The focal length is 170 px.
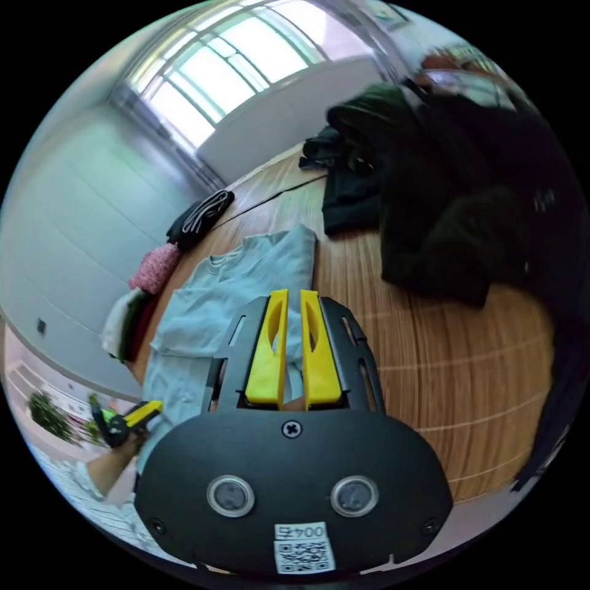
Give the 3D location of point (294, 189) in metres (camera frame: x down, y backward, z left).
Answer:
(-0.352, -0.482, 0.006)

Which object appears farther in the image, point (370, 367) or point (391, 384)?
point (391, 384)

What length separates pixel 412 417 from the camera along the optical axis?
0.119m

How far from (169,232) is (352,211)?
1054 mm

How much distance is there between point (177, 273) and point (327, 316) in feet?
2.825

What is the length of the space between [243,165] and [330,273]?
2185mm

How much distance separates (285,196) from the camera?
19.12 inches

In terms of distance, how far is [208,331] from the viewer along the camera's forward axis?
0.271 meters

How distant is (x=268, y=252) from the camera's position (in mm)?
345

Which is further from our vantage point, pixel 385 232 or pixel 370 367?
pixel 385 232

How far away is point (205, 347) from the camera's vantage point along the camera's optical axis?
0.264 metres

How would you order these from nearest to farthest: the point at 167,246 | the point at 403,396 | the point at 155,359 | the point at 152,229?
1. the point at 403,396
2. the point at 155,359
3. the point at 167,246
4. the point at 152,229

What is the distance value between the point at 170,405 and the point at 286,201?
24.21 inches

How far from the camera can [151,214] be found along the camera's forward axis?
1.272 metres

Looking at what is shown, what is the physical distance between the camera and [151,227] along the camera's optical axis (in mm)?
1285

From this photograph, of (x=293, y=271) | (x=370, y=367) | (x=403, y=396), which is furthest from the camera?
(x=293, y=271)

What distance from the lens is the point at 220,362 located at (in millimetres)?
72

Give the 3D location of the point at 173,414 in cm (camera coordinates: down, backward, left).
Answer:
(24.8, -26.3, 26.8)

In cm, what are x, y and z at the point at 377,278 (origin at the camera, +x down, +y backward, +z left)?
(-2.9, -21.5, -10.9)

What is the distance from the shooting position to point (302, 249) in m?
0.286

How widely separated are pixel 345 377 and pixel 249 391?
1.55 inches

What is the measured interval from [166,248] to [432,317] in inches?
43.84
